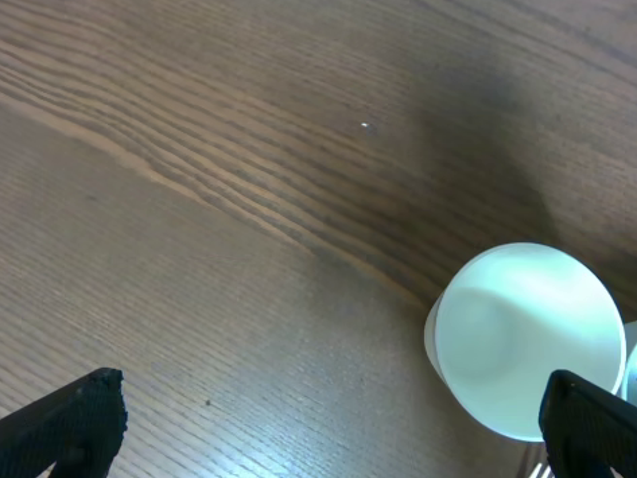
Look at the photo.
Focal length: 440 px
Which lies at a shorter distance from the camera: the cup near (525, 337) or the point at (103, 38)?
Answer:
the cup near (525, 337)
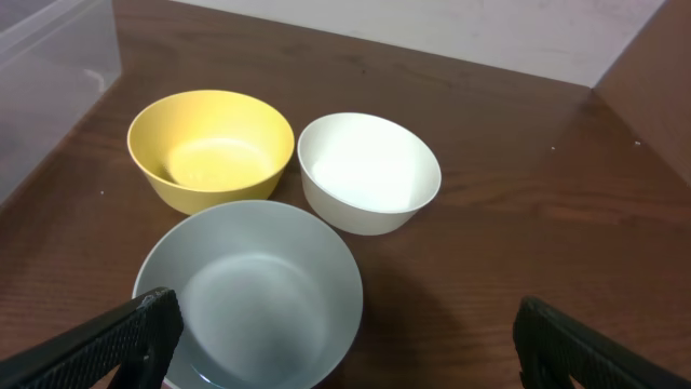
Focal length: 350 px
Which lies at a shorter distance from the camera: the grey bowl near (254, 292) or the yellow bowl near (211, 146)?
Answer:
the grey bowl
